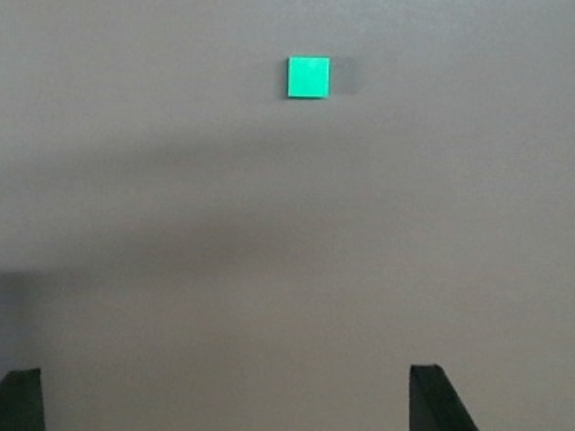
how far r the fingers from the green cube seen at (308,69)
approx 16.1 in
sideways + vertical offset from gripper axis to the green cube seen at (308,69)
right by 2.0 in, then up by 3.4 in
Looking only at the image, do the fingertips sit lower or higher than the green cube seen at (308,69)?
lower
